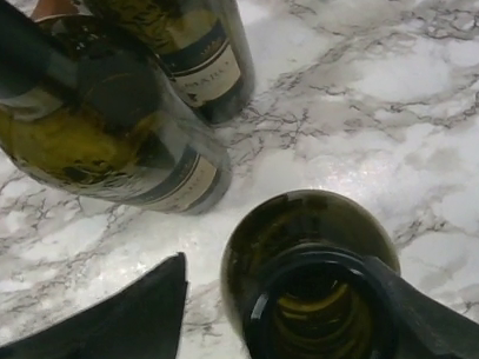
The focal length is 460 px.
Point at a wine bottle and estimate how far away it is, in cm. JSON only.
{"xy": [84, 111], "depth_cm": 16.4}
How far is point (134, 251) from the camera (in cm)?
37.2
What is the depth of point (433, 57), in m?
0.380
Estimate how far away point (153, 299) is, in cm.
11.6
